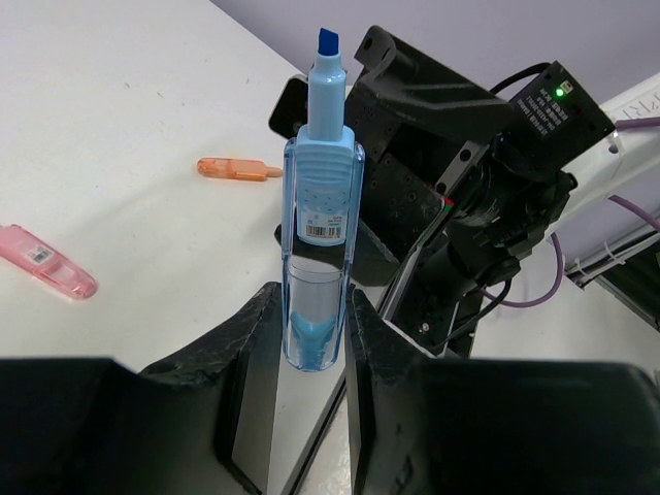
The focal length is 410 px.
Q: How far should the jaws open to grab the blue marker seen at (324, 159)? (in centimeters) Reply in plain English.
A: Maybe 2.5 cm.
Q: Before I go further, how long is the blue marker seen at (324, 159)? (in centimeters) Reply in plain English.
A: 11.4 cm, roughly.
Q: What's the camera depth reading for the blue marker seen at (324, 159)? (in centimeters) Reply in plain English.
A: About 12.3 cm from the camera.
